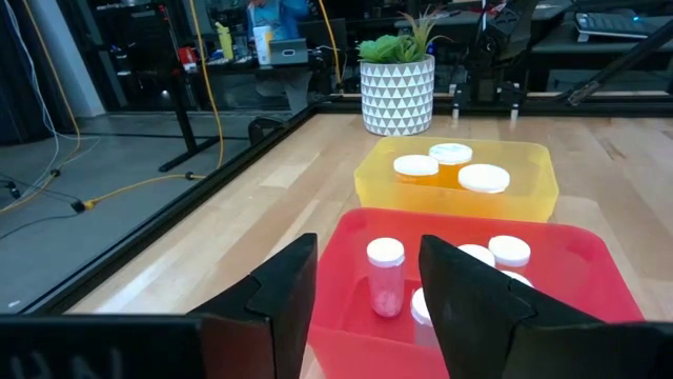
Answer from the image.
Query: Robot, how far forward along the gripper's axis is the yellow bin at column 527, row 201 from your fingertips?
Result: Along where the gripper points, the separation between its tips and the yellow bin is 16.9cm.
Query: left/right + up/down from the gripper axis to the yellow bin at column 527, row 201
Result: The alignment correction needed for the yellow bin at column 527, row 201 in the end effector's frame is 14.7cm right and 4.8cm down.
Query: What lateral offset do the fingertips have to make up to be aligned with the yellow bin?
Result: Relative to the jaws, the side-to-side position of the yellow bin is 14.7cm right.
